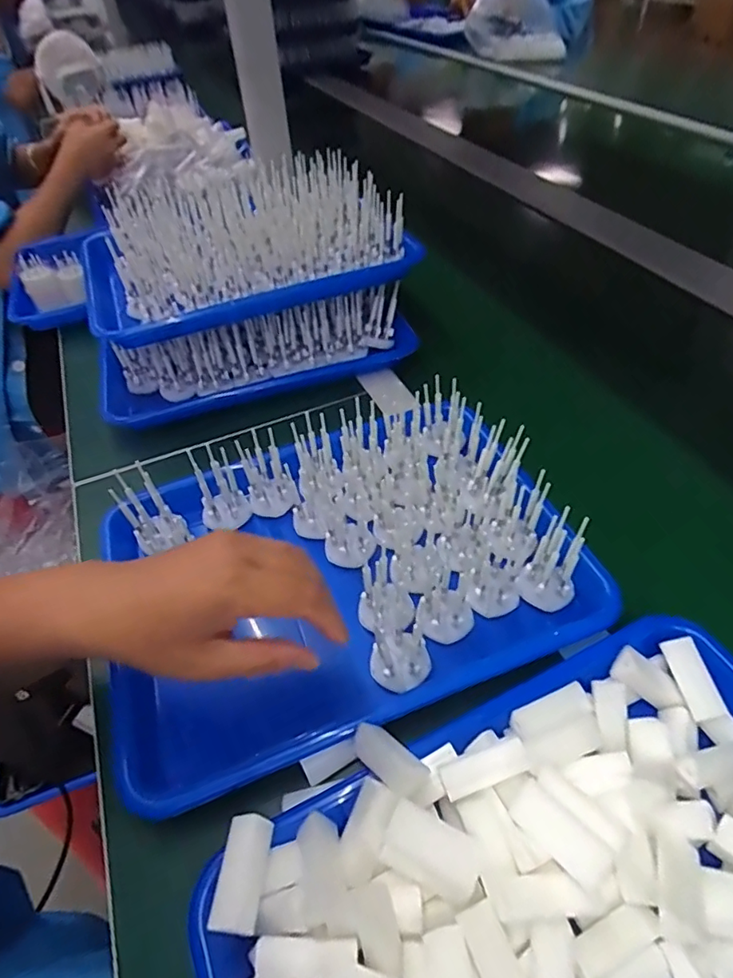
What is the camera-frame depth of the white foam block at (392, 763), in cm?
29.2
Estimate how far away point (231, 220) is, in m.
0.53
